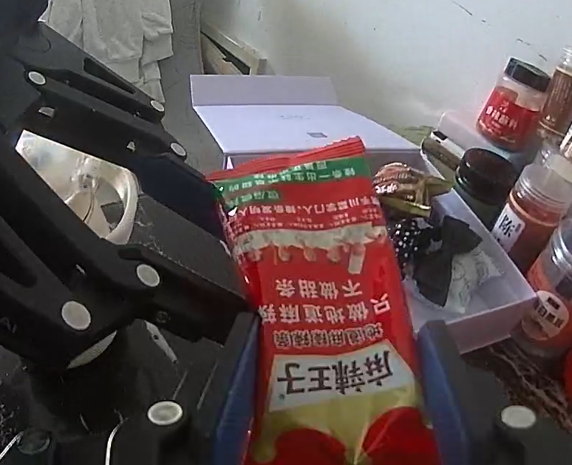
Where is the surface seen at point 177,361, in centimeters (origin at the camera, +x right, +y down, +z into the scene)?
(-8.3, 9.7, 32.5)

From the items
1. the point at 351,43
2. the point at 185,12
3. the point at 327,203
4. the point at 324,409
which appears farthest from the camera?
the point at 185,12

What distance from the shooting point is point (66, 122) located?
5.36 inches

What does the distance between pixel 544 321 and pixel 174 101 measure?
90.3 centimetres

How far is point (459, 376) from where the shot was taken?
0.088 m

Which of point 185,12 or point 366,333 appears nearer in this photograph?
point 366,333

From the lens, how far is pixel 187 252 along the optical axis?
1.336 ft

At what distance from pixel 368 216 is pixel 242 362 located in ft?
0.189

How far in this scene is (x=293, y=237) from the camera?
0.424ft

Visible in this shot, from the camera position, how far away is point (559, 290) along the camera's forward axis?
33.1 centimetres

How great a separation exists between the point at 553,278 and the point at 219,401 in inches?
13.69

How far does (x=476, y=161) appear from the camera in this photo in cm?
46.3

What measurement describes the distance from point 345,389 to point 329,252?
38 mm

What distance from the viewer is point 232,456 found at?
81 millimetres

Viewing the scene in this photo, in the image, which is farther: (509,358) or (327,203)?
(509,358)

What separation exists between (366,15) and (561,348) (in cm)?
61.7

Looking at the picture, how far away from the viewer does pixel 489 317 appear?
1.106 ft

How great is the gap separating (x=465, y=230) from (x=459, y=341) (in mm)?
103

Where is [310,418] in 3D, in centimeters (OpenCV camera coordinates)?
(0.5, 4.6, 10.5)

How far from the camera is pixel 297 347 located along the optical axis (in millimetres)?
113

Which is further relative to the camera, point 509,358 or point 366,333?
point 509,358

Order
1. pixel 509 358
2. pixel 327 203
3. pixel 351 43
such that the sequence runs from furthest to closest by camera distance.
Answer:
pixel 351 43 > pixel 509 358 > pixel 327 203

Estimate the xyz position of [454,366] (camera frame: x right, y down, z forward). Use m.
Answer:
(0.036, 0.030, 0.092)
